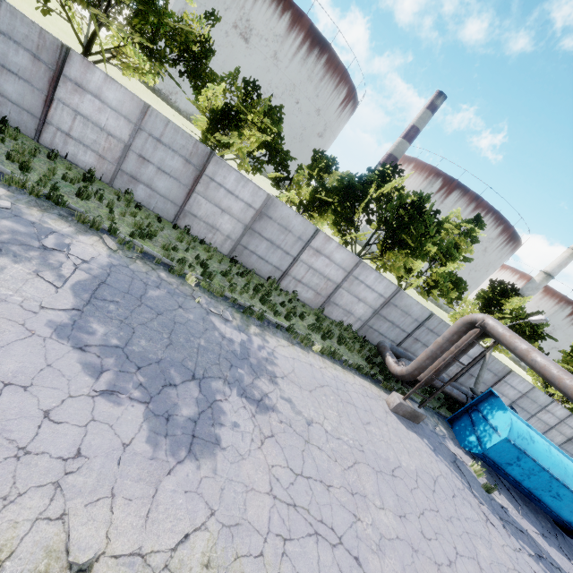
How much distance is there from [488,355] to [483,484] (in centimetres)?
916

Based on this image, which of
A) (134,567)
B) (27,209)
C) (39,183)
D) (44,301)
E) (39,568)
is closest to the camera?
(39,568)

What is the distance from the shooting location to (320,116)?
2847 inches

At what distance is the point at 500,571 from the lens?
320 inches

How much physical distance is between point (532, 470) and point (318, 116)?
7795 centimetres

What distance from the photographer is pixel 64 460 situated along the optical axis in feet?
13.5

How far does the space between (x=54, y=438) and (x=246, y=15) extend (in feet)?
257

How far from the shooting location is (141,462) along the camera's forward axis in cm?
465

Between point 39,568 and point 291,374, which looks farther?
point 291,374

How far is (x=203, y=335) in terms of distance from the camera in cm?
830

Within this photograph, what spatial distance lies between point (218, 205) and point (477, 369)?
19.6 meters

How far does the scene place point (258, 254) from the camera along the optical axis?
14.3 meters

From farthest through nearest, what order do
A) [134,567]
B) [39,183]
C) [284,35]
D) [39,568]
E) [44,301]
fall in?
1. [284,35]
2. [39,183]
3. [44,301]
4. [134,567]
5. [39,568]

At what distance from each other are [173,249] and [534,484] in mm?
18055

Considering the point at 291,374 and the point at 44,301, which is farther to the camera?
the point at 291,374

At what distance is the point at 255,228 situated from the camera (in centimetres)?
1373

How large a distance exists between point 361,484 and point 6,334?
8442 mm

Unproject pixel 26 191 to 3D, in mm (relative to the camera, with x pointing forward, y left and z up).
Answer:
(8438, 7660, 2808)

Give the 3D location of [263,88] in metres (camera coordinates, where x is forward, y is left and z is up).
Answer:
(63.06, 5.03, 43.65)

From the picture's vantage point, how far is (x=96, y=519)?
3.84 metres

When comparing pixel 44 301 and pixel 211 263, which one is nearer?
pixel 44 301

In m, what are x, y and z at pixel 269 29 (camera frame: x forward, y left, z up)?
(58.78, 3.58, 52.63)

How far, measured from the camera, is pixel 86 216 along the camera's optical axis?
8852mm
